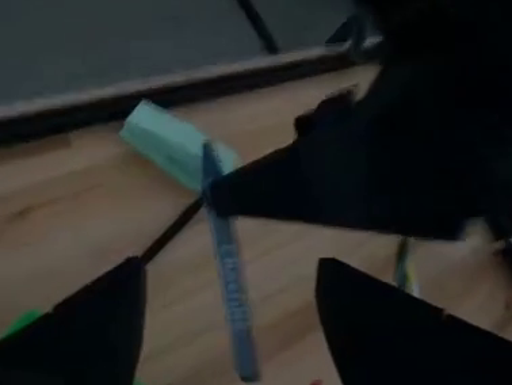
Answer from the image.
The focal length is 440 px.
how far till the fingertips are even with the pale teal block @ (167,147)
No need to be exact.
approx. 315mm
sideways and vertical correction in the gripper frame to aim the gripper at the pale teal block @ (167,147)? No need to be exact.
40mm to the left, 36mm down
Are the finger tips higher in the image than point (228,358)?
yes
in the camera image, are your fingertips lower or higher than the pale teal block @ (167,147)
lower
